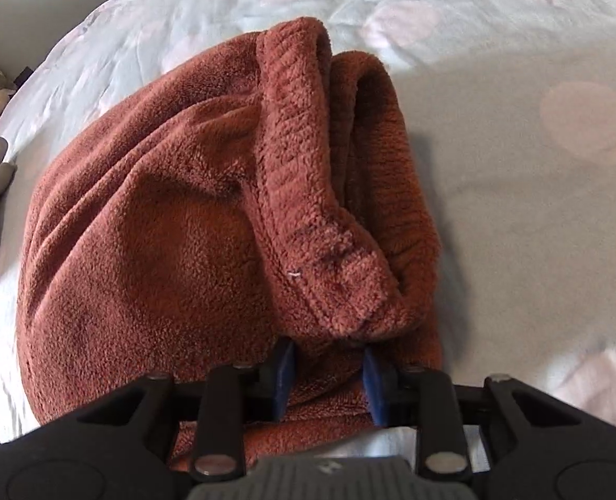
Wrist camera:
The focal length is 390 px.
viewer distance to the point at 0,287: 41.3 cm
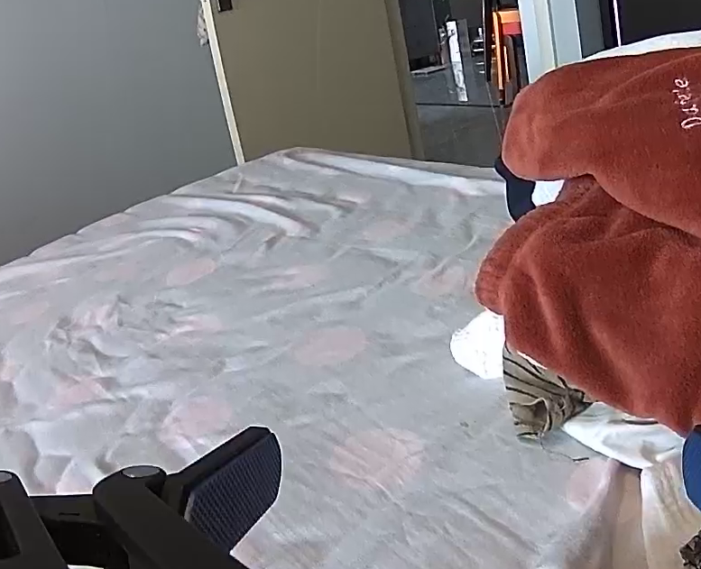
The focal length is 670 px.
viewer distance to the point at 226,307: 78.1 cm
